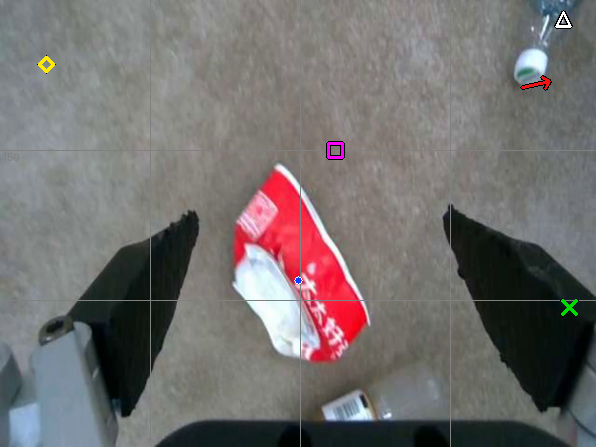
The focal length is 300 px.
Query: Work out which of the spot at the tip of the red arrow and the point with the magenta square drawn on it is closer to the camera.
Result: The point with the magenta square drawn on it sits closer.
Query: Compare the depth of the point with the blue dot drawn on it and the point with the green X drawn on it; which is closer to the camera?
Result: The point with the green X drawn on it is closer to the camera.
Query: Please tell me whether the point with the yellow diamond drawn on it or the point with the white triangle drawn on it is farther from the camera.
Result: The point with the white triangle drawn on it is further away.
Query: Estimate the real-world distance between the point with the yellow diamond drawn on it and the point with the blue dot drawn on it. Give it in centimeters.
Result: 29.1 cm or so.
